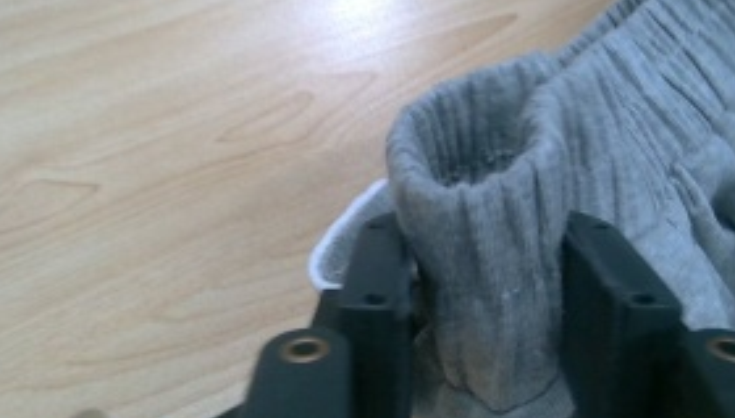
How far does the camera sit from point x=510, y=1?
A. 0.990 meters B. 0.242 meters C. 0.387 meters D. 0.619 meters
B
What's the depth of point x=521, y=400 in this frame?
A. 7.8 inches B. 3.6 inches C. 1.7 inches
B
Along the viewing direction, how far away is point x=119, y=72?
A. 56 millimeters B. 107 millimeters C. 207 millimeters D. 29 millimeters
C
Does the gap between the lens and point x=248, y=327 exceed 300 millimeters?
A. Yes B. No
B
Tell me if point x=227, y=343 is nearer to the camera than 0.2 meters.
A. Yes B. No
A
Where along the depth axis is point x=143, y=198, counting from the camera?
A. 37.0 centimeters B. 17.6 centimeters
B
